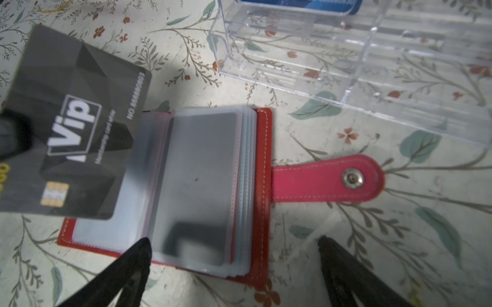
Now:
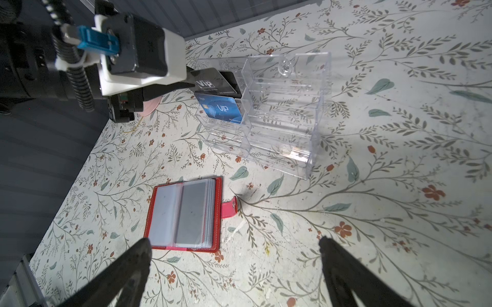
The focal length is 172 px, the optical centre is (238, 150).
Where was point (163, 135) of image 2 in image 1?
[126, 20]
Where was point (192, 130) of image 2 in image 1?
[192, 14]
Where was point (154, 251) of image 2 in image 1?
[89, 254]
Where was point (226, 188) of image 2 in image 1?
[283, 136]
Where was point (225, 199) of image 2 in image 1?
[281, 158]
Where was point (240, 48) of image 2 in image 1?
out of view
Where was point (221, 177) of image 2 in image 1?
[270, 110]
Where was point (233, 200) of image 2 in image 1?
[312, 164]
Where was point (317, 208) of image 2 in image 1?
out of view
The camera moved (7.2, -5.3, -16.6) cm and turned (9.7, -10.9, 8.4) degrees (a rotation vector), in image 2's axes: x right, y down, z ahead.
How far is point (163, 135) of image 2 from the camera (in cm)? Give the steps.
Match in image 1: (126, 20)
Lens distortion: small, but non-square pixels can throw off triangulation
Estimated depth: about 41.0 cm
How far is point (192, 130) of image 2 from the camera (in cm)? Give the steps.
Match in image 1: (192, 14)
Lens distortion: small, but non-square pixels can throw off triangulation
Estimated depth: about 37.2 cm
